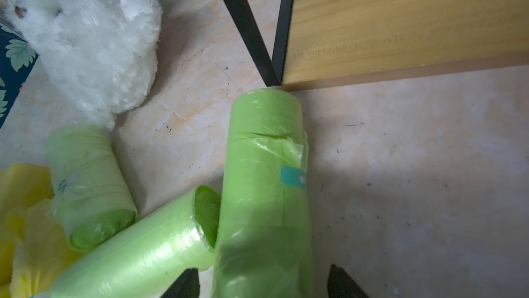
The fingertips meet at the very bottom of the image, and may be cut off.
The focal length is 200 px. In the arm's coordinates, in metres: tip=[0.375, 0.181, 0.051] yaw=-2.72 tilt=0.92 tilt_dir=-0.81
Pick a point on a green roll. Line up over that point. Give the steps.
Green roll: pixel (265, 178)
Where the gripper would land: (267, 280)
Offset right in the image ≈ 0.003 m
Offset up in the image ≈ 0.045 m
Image right, in the arm's axes = (cos(yaw), sin(yaw)) = (cos(-2.72), sin(-2.72)) = (-0.912, -0.409)
Image up, in the arm's axes = (-sin(yaw), cos(yaw)) = (0.409, -0.912)
Move = offset right · image right + offset up · image up = 0.003 · (-0.912, -0.409) + 0.045 · (0.409, -0.912) = (0.016, -0.042) m
Goal = tip + move = (0.375, 0.181) + (0.016, -0.042) = (0.391, 0.139) m
Length of the move = √(0.016² + (-0.042)²) = 0.045 m
Lined up already (within 0.02 m)? 0.045 ≥ 0.02, so no
